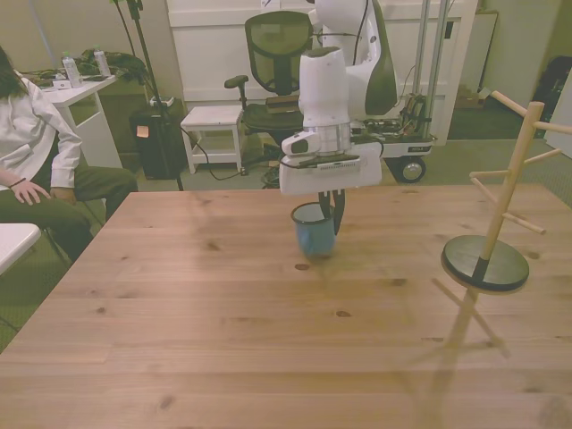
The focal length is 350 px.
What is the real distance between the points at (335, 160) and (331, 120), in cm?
8.3
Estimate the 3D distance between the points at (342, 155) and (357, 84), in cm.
13.5
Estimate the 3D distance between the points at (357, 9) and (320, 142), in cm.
30.8
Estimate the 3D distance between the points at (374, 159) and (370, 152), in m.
0.016
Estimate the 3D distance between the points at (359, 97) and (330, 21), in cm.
22.6
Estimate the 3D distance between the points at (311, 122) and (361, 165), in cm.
13.0
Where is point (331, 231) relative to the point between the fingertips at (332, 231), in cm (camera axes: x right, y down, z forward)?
-0.5, 0.1, -1.2
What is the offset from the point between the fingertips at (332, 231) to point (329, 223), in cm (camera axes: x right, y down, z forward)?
-1.0, -1.5, -1.8
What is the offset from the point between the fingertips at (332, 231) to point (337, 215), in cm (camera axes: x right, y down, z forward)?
0.6, -3.2, -2.2
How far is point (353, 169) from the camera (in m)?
0.675
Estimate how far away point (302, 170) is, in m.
0.668
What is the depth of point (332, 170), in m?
0.671
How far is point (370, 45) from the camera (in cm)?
69.3
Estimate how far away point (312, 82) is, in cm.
60.0
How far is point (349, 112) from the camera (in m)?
0.694
